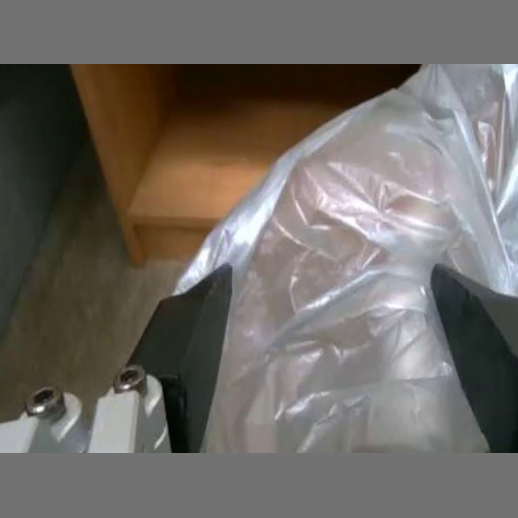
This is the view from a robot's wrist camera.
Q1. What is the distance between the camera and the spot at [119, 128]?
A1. Approx. 43.7 cm.

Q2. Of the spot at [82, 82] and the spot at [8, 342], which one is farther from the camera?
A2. The spot at [8, 342].

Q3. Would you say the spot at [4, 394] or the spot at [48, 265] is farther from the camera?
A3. The spot at [48, 265].

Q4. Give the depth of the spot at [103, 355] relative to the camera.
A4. Approx. 44.4 cm.

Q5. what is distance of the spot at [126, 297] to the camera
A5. Approx. 48.2 cm.

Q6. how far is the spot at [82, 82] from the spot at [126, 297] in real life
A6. Approx. 18.9 cm.

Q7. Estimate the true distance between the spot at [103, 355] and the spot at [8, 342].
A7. Approx. 10.7 cm.

